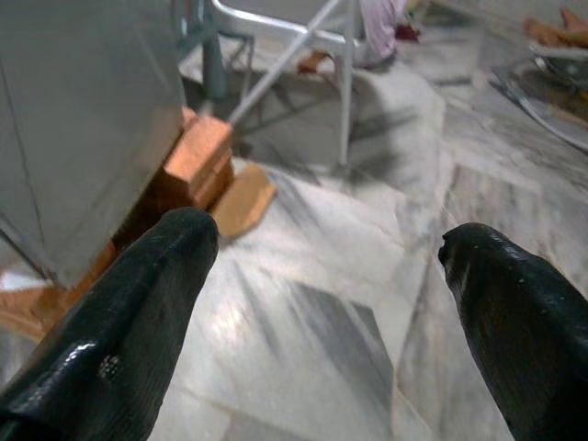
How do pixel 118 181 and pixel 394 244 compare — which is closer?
pixel 118 181

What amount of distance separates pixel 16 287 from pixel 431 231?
953 mm

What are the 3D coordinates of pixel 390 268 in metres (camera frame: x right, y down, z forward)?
(0.253, 0.134, 0.959)

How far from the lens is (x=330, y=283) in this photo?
911 millimetres

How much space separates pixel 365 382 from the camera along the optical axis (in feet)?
2.61

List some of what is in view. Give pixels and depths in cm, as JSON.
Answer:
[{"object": "marble floor", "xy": [349, 304], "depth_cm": 88.9}]

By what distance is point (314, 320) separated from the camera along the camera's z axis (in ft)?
2.80

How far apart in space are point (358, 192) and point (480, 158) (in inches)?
19.50

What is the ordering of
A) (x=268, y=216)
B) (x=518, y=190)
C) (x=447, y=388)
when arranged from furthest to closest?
1. (x=518, y=190)
2. (x=268, y=216)
3. (x=447, y=388)

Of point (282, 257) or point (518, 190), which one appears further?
point (518, 190)

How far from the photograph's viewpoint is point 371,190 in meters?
1.10

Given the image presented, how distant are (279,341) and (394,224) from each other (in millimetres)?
461

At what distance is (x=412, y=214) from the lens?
1.07 m

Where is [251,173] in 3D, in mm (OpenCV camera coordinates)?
(-111, -116, 981)

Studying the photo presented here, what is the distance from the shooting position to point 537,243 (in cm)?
107.8

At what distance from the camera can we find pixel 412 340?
2.834 feet

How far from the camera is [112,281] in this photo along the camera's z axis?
0.208 feet

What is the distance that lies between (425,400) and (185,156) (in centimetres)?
74.8
